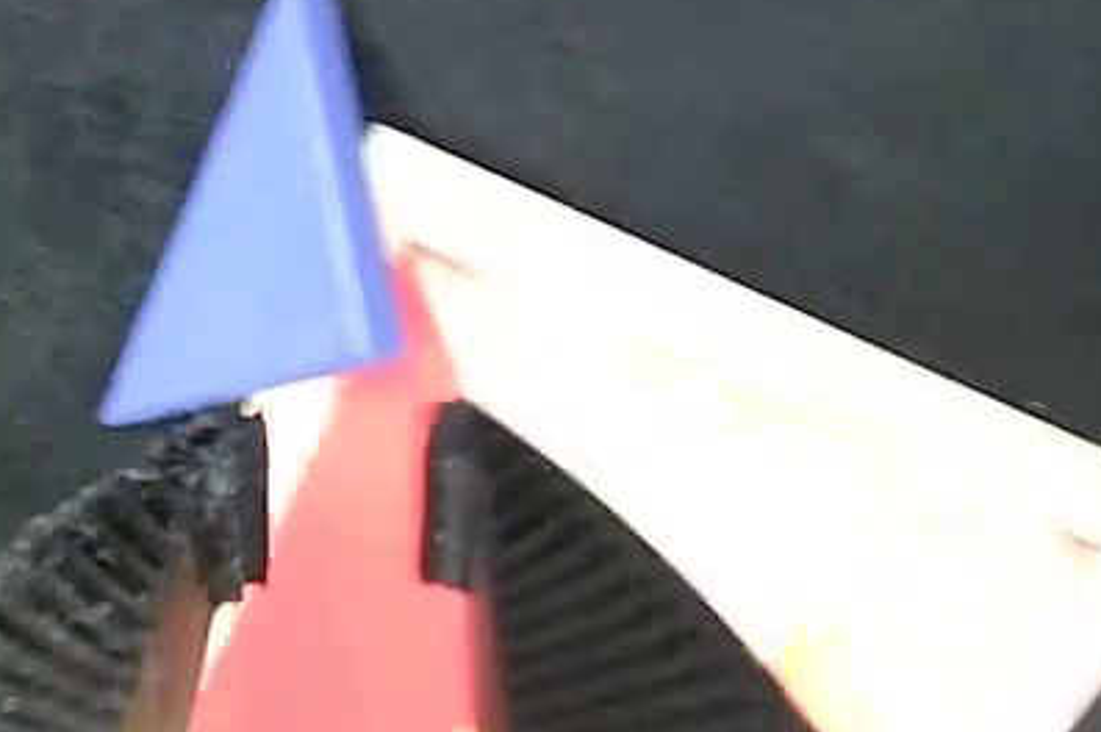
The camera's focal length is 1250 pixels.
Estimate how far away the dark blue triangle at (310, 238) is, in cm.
16.4
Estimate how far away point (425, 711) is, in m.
0.181
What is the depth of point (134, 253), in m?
0.162
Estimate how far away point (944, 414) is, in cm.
16.4
